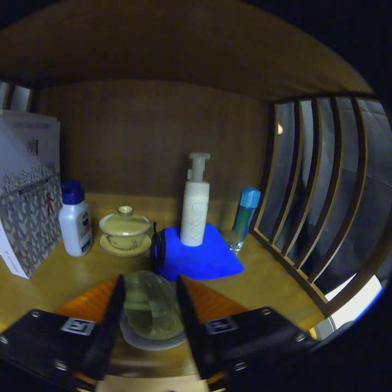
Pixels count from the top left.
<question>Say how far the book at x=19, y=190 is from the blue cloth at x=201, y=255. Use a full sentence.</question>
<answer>From the book at x=19, y=190 to the blue cloth at x=201, y=255 it is 0.285 metres.</answer>
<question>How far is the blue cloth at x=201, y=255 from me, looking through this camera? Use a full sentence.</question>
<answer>Judging by eye, the blue cloth at x=201, y=255 is 0.270 metres from the camera.</answer>
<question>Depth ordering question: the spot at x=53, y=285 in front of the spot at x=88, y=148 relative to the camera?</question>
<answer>Yes</answer>
